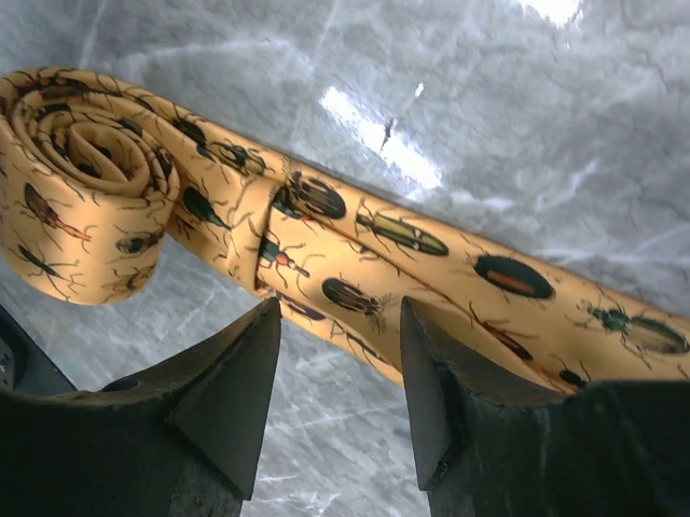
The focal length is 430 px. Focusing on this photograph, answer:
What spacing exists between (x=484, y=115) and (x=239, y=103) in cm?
9.2

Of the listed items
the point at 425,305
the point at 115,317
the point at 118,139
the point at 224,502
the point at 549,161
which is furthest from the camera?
the point at 115,317

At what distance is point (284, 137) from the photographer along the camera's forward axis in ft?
0.51

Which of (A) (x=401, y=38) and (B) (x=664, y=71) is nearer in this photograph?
(B) (x=664, y=71)

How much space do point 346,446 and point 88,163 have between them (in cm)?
16.1

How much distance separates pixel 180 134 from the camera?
170mm

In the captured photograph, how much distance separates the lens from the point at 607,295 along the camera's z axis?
0.12 meters

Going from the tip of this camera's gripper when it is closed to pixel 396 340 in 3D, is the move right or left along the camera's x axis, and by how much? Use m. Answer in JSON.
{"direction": "right", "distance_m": 0.021}

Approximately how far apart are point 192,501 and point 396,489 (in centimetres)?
14.0

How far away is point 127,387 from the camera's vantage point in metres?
0.07

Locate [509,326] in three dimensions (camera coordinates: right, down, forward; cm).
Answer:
(4.9, 2.2, 13.3)

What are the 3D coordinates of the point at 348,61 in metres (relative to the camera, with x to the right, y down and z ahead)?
(-0.001, -0.062, 0.135)

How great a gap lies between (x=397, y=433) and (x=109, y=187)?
148mm

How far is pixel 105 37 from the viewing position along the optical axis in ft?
0.60

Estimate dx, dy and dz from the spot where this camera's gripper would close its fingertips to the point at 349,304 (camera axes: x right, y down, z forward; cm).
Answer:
(0.4, -0.1, 0.5)

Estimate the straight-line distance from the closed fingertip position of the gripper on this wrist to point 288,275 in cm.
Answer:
2.5

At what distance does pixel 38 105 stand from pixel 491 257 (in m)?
0.18

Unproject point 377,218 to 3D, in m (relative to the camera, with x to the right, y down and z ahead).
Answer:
(0.008, -0.013, 0.141)

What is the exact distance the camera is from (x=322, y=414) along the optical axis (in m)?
0.20

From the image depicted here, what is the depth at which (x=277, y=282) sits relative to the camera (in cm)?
16.4

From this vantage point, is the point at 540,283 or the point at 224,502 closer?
the point at 224,502

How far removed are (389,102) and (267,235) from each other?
6.5 centimetres

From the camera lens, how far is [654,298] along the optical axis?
0.380ft

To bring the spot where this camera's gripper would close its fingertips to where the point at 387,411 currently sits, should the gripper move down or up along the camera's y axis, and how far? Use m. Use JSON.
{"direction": "down", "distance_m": 0.047}

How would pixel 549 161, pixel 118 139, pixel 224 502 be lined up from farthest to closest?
pixel 118 139 → pixel 549 161 → pixel 224 502

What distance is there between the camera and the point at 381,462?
0.19 meters

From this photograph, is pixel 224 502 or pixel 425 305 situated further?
pixel 425 305
